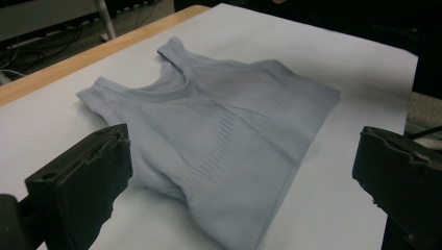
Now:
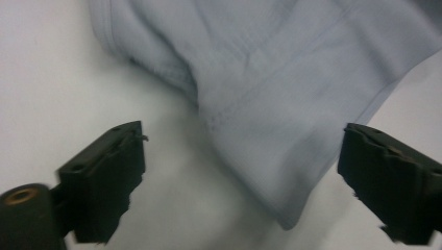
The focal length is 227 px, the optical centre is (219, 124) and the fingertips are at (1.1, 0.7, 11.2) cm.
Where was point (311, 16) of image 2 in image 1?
[239, 139]
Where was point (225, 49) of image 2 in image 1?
[196, 172]
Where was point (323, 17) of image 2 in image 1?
[247, 138]
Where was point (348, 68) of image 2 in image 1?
[267, 162]
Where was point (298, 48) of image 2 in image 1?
[236, 159]
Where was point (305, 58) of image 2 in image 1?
[241, 163]
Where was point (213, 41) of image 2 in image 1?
[189, 169]
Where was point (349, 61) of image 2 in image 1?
[267, 158]
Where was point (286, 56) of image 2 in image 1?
[230, 167]
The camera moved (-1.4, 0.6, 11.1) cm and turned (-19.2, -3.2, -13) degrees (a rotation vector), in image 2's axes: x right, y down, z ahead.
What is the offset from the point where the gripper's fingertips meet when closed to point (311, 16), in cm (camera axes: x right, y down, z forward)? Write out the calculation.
Match in image 1: (239, 139)
Lens distortion: small
Corrected for the turn = (239, 139) rotated by (19.2, 3.2, 13) degrees = (258, 68)
Parallax in x = 258 − 311 = -53 px
Pixels from centre = 258 − 219 = 39 px
Depth = (focal length × move right − pixels from centre × move ahead) / parallax = (227 × (-1.4) − 39 × 11.1) / (-53) = (-317.8 − 432.9) / (-53) = -750.7 / (-53) = 14.2 cm
Right of the camera ≈ 5.8 cm
Down from the camera ≈ -6.9 cm
From the fingertips = (right, down, depth) − fingertips = (5.8, -6.9, 14.2) − (1.1, 0.7, 11.2) = (4.7, -7.6, 3.0) cm
Is that point where the fingertips would close? no
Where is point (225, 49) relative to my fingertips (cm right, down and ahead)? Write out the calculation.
Match in image 1: (196, 172)
Lens distortion: small
Corrected for the turn = (196, 172) rotated by (19.2, 3.2, 13) degrees = (207, 91)
Parallax in y = 91 − 49 = 42 px
Pixels from centre = 91 − 124 = -33 px
Depth = (focal length × move down − pixels from centre × move ahead) / parallax = (227 × 0.6 − (-33) × 11.1) / 42 = (136.2 − (-366.3)) / 42 = 502.5 / 42 = 12.0 cm
Right of the camera = (x − centre x) × depth / focal length = (225 − 219) × 12.0 / 227 = 0.3 cm
Down from the camera = (y − centre y) × depth / focal length = (49 − 124) × 12.0 / 227 = -4.0 cm
From the fingertips = (right, down, depth) − fingertips = (0.3, -4.0, 12.0) − (1.1, 0.7, 11.2) = (-0.8, -4.7, 0.8) cm
Is that point where the fingertips would close? no
